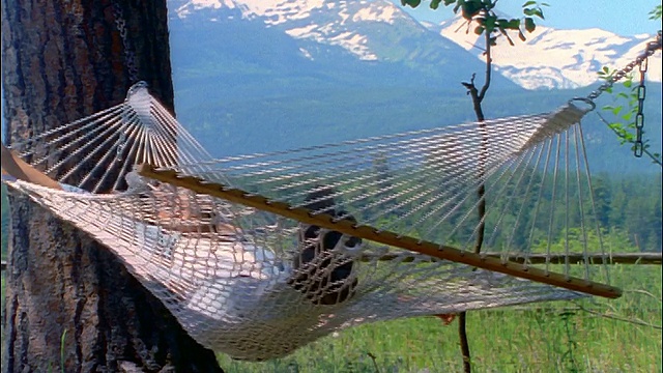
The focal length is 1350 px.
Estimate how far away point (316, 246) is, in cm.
334.5
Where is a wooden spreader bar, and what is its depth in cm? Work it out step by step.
Position in the image: (378, 235)
Endpoints: (138, 169), (618, 293)
Apparent size = √((618 − 138)² + (293 − 169)²) = 496 px
True size ≈ 120.0 cm
Depth = focal length × true size / apparent size = 1350 × 120.0 / 496 = 326.6 cm
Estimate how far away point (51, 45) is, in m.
4.013
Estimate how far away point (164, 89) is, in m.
4.151
